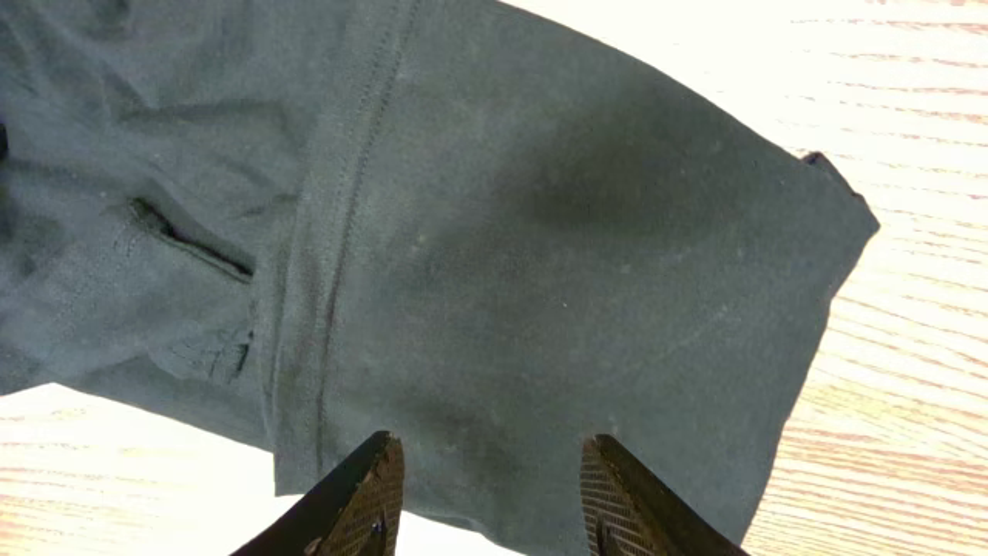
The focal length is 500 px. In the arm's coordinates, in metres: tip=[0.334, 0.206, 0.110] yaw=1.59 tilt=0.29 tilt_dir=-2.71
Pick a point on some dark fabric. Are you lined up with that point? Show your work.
Dark fabric: at (382, 215)
Spot straight below the gripper: (522, 320)
Gap right in the image ≈ -0.056 m
Gap up in the image ≈ 0.041 m
Image right, in the arm's axes = (cos(yaw), sin(yaw)) = (cos(1.59), sin(1.59)) = (-0.019, 1.000)
Image up, in the arm's axes = (-sin(yaw), cos(yaw)) = (-1.000, -0.019)
Move = gap right · image right + gap up · image up = -0.056 · (-0.019, 1.000) + 0.041 · (-1.000, -0.019) = (-0.040, -0.057) m
Target = tip + move = (0.334, 0.206) + (-0.040, -0.057) = (0.294, 0.149) m
Length of the move = √((-0.040)² + (-0.057)²) = 0.070 m
Lined up (within 0.02 m)? 0.070 ≥ 0.02, so no
